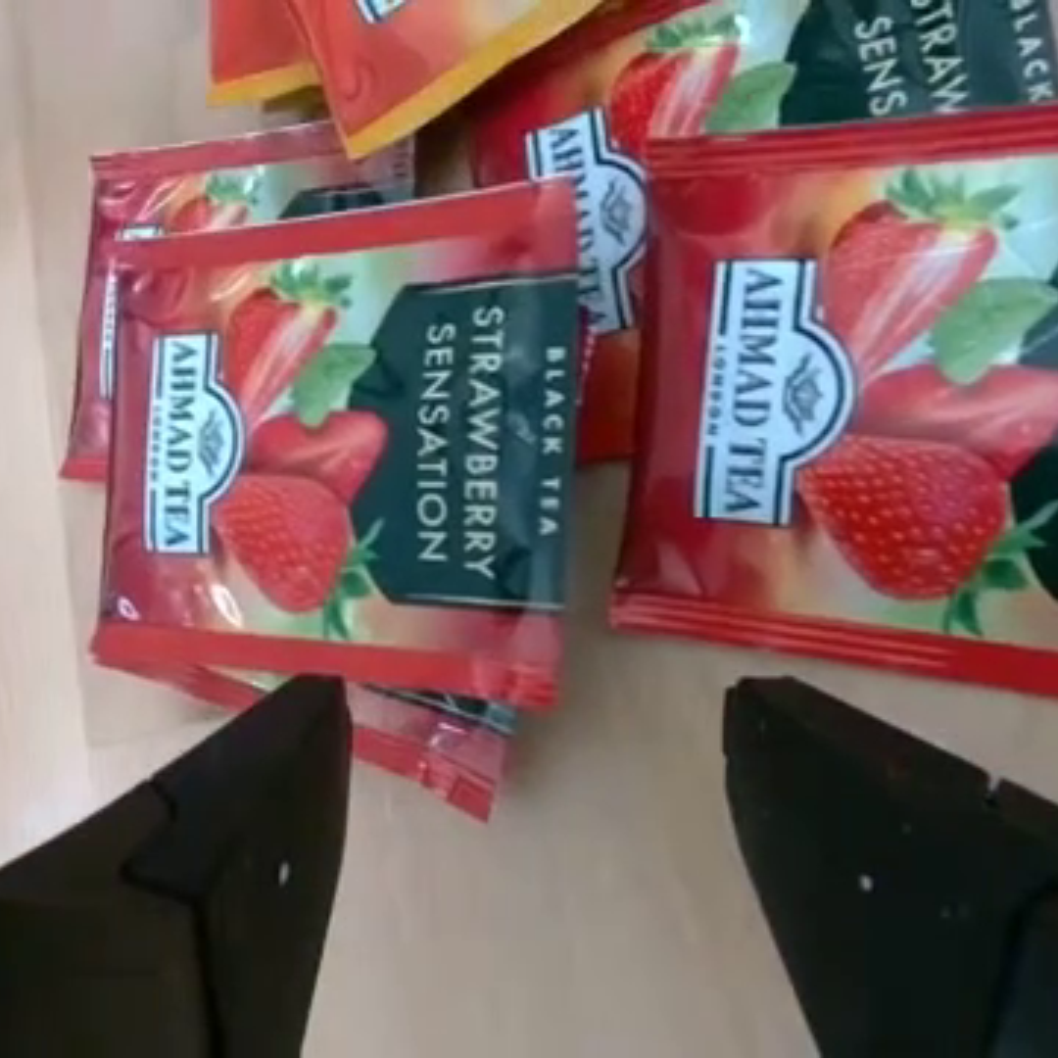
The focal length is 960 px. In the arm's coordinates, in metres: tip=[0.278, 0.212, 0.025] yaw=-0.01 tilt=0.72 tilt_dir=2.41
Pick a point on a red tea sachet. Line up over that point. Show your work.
Red tea sachet: at (1012, 407)
Where the gripper would land: (550, 696)
Gap right in the picture ≈ 0.047 m
Gap up in the picture ≈ 0.032 m
Picture right, in the arm's axes = (cos(yaw), sin(yaw)) = (cos(-0.01), sin(-0.01)) = (1.000, -0.010)
Picture up, in the arm's axes = (-sin(yaw), cos(yaw)) = (0.010, 1.000)
Move = gap right × picture right + gap up × picture up = 0.047 × (1.000, -0.010) + 0.032 × (0.010, 1.000) = (0.047, 0.032) m
Target = tip + move = (0.278, 0.212) + (0.047, 0.032) = (0.325, 0.244) m
Length of the move = √(0.047² + 0.032²) = 0.057 m
Already lined up (within 0.02 m)? 0.057 ≥ 0.02, so no
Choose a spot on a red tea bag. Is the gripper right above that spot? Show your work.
Red tea bag: at (274, 174)
Where the gripper would land: (550, 696)
Gap right in the picture ≈ -0.059 m
Gap up in the picture ≈ 0.083 m
Picture right, in the arm's axes = (cos(yaw), sin(yaw)) = (cos(-0.01), sin(-0.01)) = (1.000, -0.010)
Picture up, in the arm's axes = (-sin(yaw), cos(yaw)) = (0.010, 1.000)
Move = gap right × picture right + gap up × picture up = -0.059 × (1.000, -0.010) + 0.083 × (0.010, 1.000) = (-0.058, 0.084) m
Target = tip + move = (0.278, 0.212) + (-0.058, 0.084) = (0.220, 0.296) m
Length of the move = √((-0.058)² + 0.084²) = 0.102 m
Lined up (within 0.02 m)? 0.102 ≥ 0.02, so no
